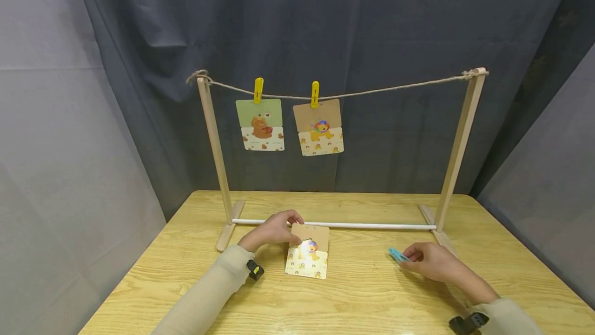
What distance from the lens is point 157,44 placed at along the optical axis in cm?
55.7

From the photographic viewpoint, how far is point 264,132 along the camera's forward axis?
20.47 inches

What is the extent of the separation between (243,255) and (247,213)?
297mm

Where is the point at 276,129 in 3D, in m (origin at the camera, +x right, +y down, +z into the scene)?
(-0.030, -0.092, 0.512)

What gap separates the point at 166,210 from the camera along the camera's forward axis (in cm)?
74.7

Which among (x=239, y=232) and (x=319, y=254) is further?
(x=239, y=232)

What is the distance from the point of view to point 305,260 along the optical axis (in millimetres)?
550

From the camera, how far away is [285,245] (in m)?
0.594

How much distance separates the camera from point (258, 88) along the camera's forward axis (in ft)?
1.507

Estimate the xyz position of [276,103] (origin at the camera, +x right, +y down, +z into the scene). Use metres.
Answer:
(-0.028, -0.147, 0.479)

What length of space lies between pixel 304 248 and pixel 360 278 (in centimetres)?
14.3

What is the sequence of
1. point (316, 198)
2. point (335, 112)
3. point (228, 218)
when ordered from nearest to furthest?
point (335, 112)
point (228, 218)
point (316, 198)

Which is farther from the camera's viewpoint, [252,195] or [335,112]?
[252,195]

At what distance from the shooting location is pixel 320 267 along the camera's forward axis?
0.537 metres

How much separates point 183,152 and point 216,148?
26.3 centimetres

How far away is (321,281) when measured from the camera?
0.515 metres

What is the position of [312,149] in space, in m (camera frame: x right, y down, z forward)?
(0.053, -0.045, 0.526)

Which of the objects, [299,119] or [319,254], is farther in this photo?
[319,254]

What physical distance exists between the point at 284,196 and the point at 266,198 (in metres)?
0.064

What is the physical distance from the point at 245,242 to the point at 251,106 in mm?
324

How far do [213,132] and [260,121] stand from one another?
0.388ft

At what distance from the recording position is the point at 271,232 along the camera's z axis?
50.3 cm

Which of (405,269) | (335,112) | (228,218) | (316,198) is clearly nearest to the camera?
(335,112)
